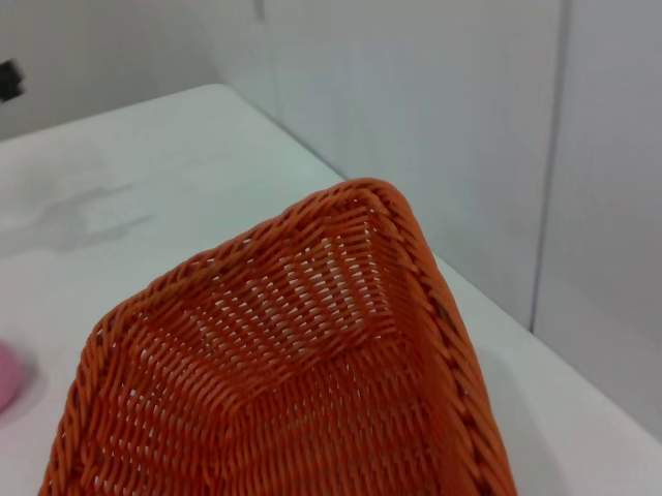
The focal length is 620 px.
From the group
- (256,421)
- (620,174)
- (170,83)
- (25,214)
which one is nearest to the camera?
(620,174)

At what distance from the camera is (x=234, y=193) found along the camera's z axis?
2.078ft

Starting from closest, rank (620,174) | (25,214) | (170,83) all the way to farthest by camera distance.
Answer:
(620,174), (25,214), (170,83)

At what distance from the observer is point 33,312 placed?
51.4 cm

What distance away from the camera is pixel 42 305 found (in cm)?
52.0

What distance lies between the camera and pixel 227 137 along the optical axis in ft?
2.410

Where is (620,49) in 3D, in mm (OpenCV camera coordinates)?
(123, -88, 276)

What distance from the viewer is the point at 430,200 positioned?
1.583 feet

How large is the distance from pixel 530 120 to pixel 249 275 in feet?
0.632

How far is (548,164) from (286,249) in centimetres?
16.6

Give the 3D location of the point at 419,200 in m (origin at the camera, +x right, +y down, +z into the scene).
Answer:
(0.065, -0.039, 0.498)

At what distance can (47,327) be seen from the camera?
49.8 centimetres

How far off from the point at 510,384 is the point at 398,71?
0.226 m

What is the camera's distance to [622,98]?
0.938 feet

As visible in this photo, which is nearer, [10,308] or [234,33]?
[10,308]

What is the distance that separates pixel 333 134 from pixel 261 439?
301mm

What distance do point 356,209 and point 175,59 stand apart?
64.9 centimetres

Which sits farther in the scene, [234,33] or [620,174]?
[234,33]

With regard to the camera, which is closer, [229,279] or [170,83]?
[229,279]

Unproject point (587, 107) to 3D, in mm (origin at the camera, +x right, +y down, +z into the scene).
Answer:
(121, -69, 306)

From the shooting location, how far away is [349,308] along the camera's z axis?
429 mm

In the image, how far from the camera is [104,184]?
0.672 metres

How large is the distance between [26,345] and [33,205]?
217mm
